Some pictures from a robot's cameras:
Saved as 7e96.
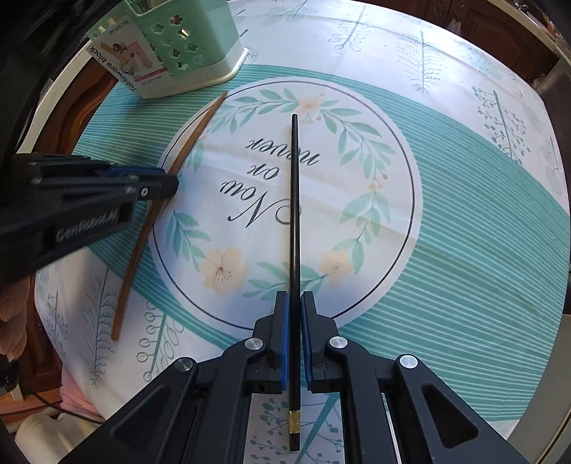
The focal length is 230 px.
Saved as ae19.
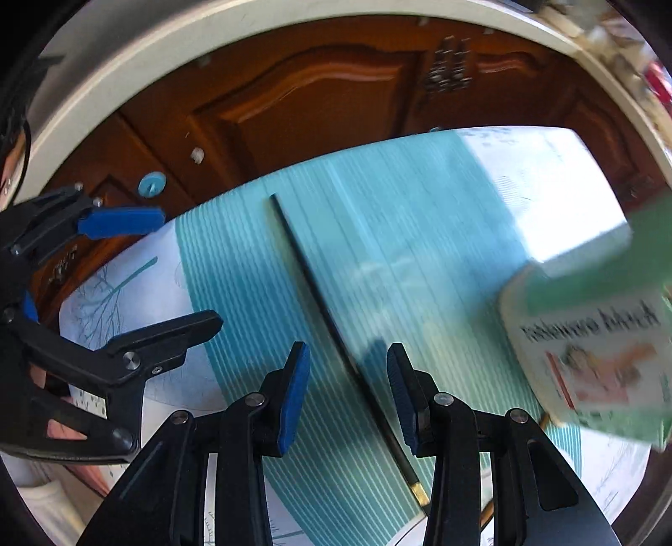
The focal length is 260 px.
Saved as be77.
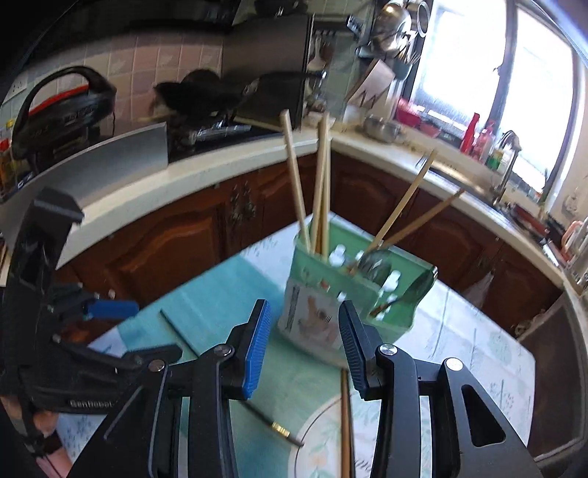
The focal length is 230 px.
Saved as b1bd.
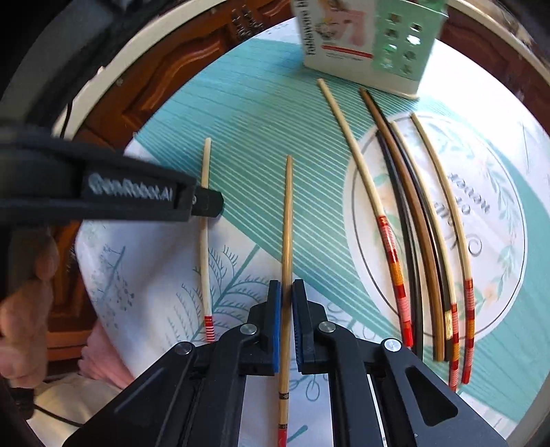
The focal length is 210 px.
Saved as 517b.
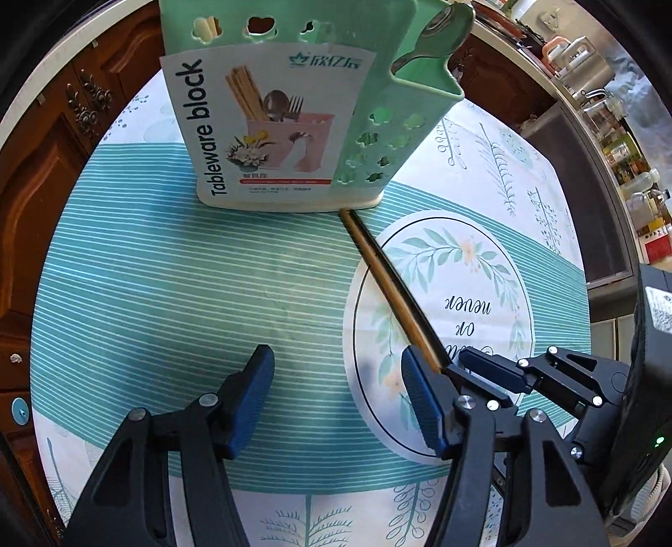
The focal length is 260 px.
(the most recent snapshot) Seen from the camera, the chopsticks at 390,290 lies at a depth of 16.3 cm.
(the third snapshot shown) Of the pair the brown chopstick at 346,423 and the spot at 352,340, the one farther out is the brown chopstick at 346,423.
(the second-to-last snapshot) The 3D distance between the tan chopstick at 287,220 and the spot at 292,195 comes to 1.9 cm.
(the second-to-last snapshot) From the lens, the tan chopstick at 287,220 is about 13.6 cm away.
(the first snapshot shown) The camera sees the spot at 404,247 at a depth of 22.8 cm.
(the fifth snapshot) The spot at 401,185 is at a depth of 19.4 cm.
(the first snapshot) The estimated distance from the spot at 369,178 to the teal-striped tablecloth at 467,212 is 14.4 cm.
